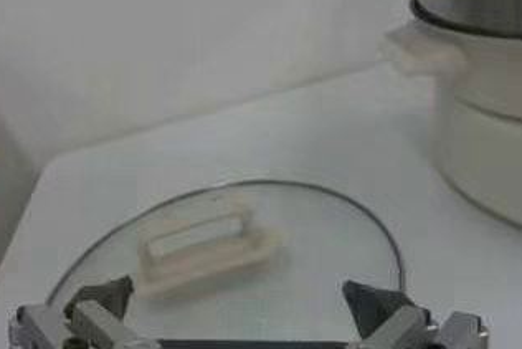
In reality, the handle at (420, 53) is 30 millimeters wide.
